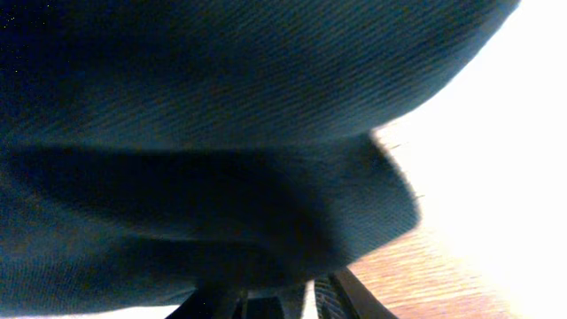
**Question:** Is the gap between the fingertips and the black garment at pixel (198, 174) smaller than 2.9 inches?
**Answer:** Yes

